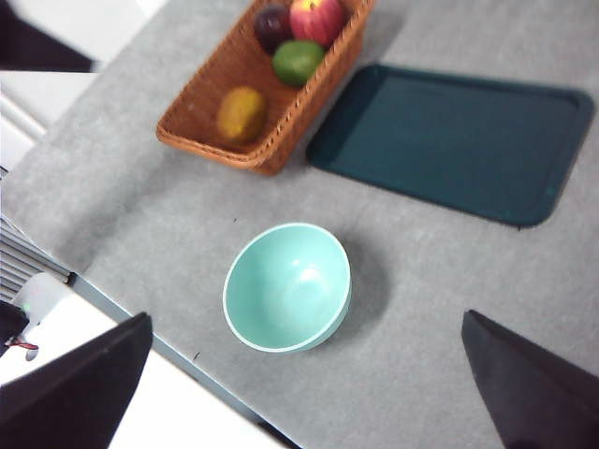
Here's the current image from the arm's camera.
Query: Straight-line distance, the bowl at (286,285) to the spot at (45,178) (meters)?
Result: 0.494 m
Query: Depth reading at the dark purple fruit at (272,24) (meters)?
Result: 0.558 m
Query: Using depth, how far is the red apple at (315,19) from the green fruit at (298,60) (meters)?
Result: 0.055 m
